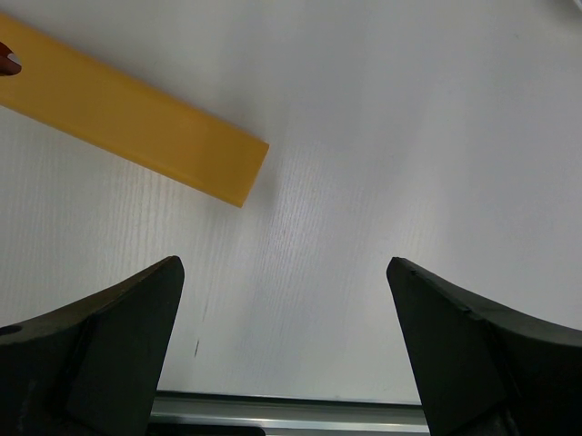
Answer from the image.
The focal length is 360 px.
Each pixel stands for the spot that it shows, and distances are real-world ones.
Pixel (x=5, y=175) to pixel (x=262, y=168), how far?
Somewhere around 17.7cm.
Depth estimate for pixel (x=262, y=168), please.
Close to 27.4cm.
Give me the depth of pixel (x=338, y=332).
I'd estimate 31.9cm.
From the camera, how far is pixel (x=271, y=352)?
It's 31.0cm away.
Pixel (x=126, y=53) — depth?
Looks like 24.0cm.
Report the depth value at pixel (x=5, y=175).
I'd say 24.1cm.
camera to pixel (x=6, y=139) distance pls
Approximately 23.6cm.
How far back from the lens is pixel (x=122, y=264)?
Looks like 26.9cm.
